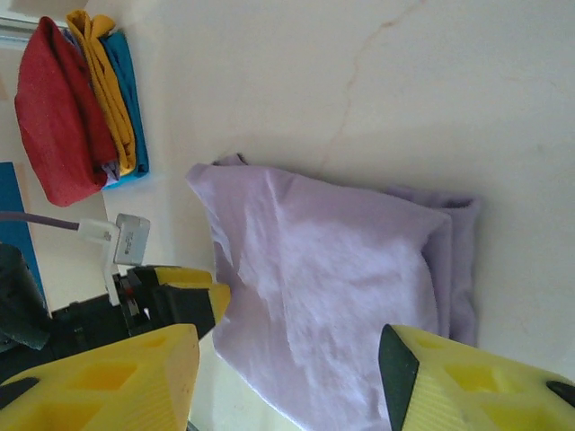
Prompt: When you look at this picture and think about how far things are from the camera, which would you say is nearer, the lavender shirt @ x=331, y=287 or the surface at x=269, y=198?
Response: The lavender shirt @ x=331, y=287

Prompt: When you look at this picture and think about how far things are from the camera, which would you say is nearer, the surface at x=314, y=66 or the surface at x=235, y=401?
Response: The surface at x=314, y=66

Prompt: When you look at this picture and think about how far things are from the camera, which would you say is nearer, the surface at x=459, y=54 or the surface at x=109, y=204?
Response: The surface at x=459, y=54

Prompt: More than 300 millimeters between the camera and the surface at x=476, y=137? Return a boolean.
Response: False

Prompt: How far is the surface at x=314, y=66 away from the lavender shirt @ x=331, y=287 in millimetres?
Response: 155 millimeters

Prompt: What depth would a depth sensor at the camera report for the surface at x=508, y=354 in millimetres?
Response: 191 millimeters

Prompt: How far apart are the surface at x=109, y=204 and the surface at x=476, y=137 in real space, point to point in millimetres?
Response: 666 millimeters

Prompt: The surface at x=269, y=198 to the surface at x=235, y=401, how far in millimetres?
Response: 307 millimeters

